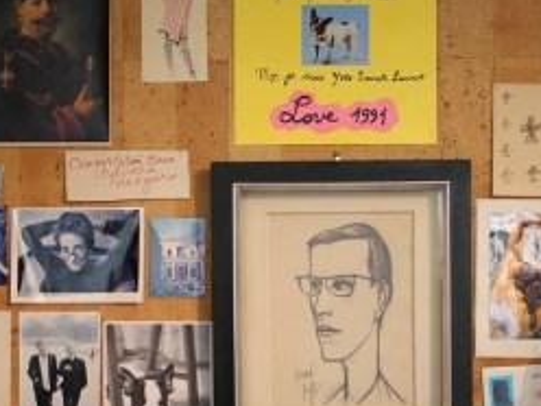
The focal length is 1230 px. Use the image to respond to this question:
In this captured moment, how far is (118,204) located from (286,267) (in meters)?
0.35

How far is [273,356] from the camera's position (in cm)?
238

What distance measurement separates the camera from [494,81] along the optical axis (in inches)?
93.5

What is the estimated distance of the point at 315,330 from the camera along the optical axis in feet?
7.79

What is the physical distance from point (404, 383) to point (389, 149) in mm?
453

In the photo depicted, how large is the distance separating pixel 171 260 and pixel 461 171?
1.93 ft

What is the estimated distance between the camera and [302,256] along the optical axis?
239 cm

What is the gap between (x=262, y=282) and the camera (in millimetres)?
2388

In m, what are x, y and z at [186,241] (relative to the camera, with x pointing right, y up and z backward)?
(-0.16, -0.07, -2.42)

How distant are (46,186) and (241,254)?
40cm

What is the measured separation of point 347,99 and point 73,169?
21.7 inches

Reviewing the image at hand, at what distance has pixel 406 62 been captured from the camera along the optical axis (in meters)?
2.39

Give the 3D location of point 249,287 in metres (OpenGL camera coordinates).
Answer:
(-0.04, -0.16, -2.39)

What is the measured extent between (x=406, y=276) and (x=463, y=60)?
43 centimetres

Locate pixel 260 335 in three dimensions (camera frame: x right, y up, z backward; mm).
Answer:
(-19, -255, -2383)

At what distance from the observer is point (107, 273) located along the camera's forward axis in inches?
95.7

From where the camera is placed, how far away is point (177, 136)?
244 cm

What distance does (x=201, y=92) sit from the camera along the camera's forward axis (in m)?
2.43
